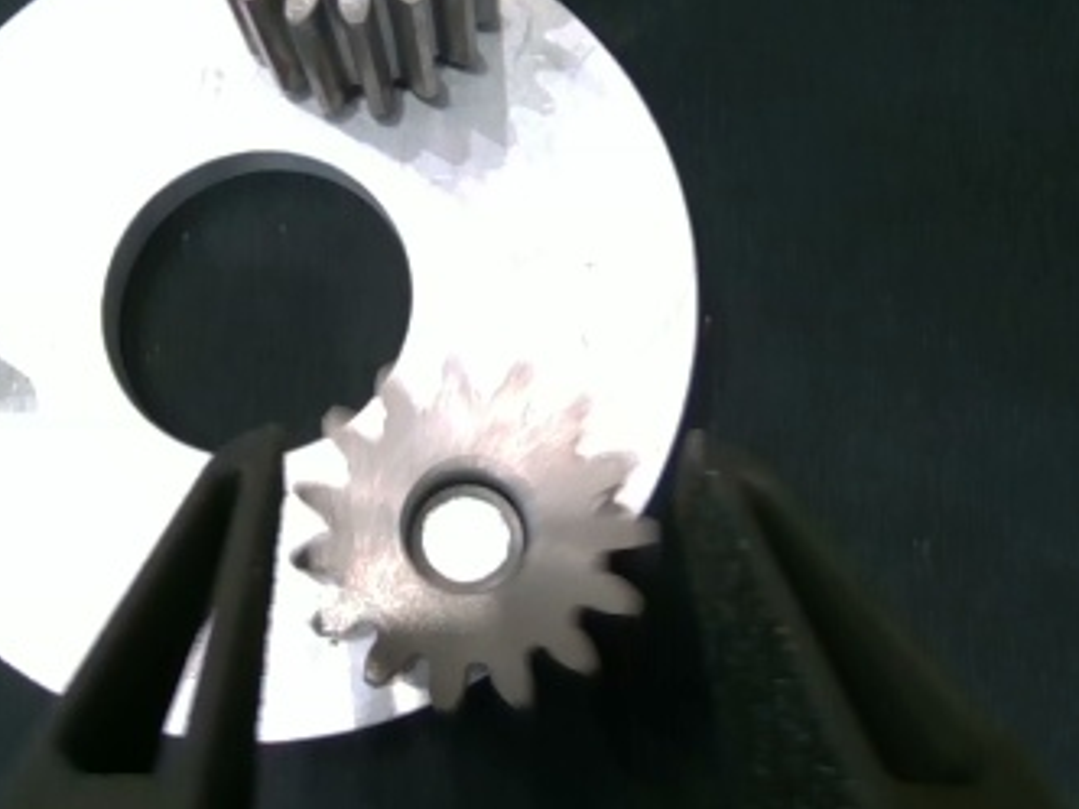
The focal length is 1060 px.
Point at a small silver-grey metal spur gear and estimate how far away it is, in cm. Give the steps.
Pixel: (476, 514)
Edges: (323, 534), (654, 534)
Size in the image = 654 - 323 = 331 px
Physical size: about 3.8 cm
Distance = focal length * physical size / size in the image = 1060 * 3.8 / 331 = 12.2 cm
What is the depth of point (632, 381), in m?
0.16
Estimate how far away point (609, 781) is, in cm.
16.0
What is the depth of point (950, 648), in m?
0.16
